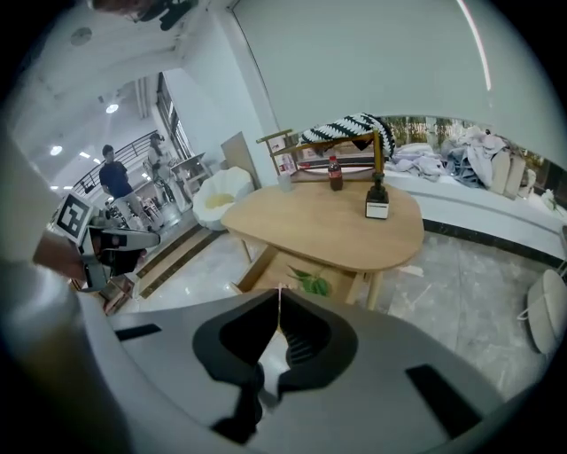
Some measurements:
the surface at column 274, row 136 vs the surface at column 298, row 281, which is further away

the surface at column 274, row 136

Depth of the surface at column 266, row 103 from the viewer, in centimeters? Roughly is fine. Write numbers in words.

one hundred seven centimetres

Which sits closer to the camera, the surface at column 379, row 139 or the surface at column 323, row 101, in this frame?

the surface at column 379, row 139

